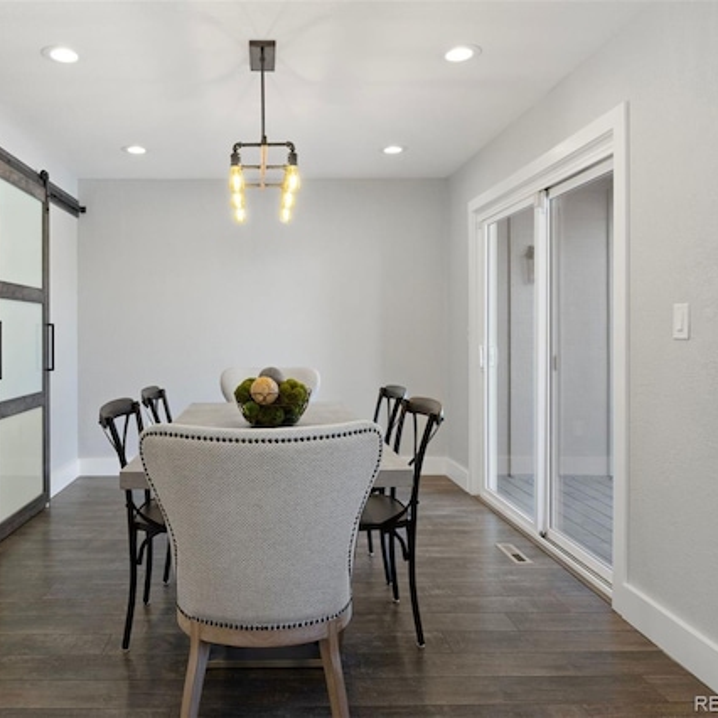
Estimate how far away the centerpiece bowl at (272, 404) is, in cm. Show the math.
Endpoints: (234, 397), (310, 397)
Real span ≈ 28.4 cm
Span in the image = 310 - 234 = 76 px
Focal length ≈ 650 px
Distance = focal length · real span / span in the image = 650 · 28.4 / 76 = 242.9 cm
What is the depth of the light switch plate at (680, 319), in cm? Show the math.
Endpoints: (680, 302), (680, 340)
Real span ≈ 13.1 cm
Span in the image = 340 - 302 = 38 px
Distance = focal length · real span / span in the image = 650 · 13.1 / 38 = 224.1 cm
